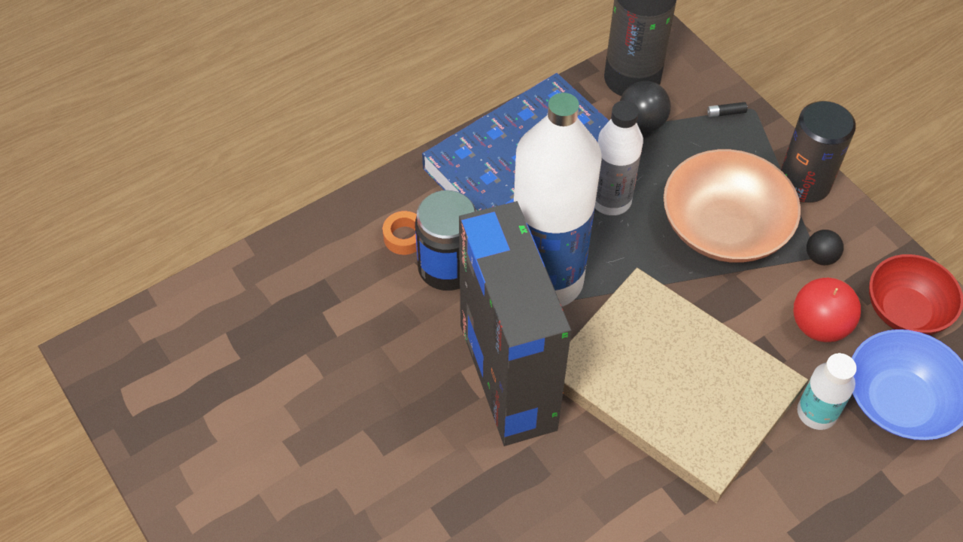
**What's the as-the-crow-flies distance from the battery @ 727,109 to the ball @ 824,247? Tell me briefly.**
It comes to 0.25 m.

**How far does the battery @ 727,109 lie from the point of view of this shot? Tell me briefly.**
It's about 1.57 m away.

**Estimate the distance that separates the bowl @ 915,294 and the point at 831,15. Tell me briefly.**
Just about 1.64 m.

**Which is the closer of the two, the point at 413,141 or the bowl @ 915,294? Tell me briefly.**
Going with the bowl @ 915,294.

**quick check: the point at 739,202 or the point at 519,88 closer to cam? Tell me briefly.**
Closer: the point at 739,202

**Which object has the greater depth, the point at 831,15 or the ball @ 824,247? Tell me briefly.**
Probably the point at 831,15.

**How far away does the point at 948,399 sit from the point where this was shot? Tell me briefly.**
About 1.34 m.

